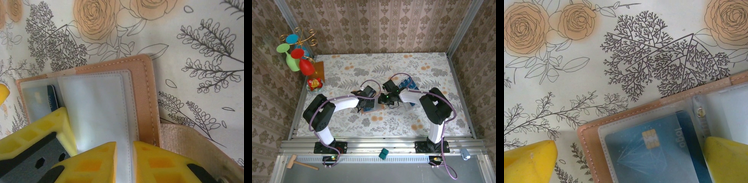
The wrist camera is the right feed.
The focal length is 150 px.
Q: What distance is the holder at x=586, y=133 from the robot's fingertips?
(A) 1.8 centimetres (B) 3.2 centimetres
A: (B) 3.2 centimetres
